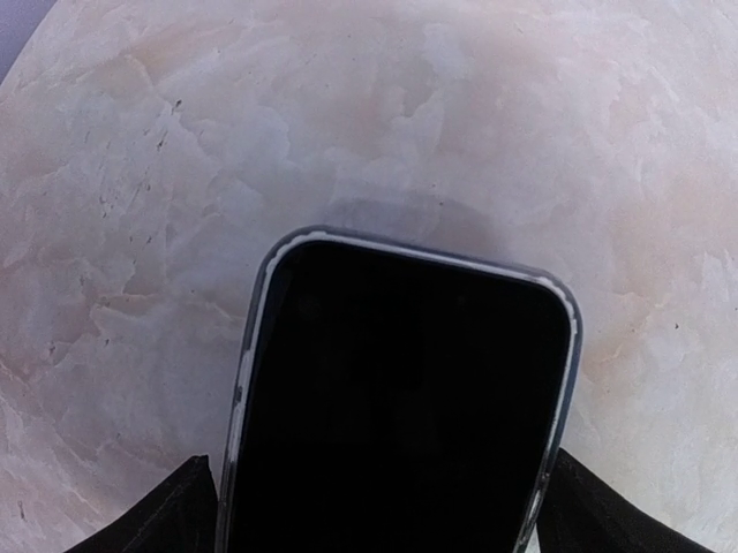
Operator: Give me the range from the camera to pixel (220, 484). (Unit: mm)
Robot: Maybe 102 millimeters.
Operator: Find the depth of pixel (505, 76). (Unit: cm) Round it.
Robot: Estimated at 12 centimeters.
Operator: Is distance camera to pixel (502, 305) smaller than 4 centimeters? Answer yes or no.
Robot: no
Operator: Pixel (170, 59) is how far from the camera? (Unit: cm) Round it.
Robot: The depth is 12 centimeters.
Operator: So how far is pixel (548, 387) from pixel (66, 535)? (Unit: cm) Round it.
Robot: Close to 17 centimeters.
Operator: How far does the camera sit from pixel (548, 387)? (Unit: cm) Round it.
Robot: About 10 centimeters from the camera.
